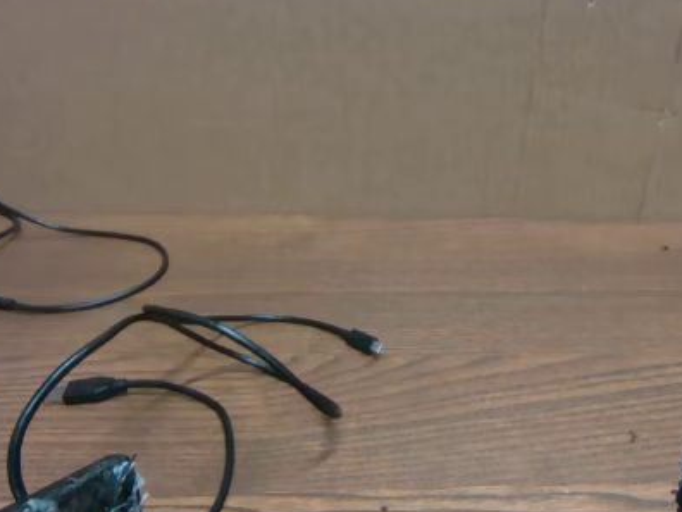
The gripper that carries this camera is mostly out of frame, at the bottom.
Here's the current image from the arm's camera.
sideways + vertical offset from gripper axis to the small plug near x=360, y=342 Left by 42 mm / down by 140 mm.
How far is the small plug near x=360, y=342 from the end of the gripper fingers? 315 mm.
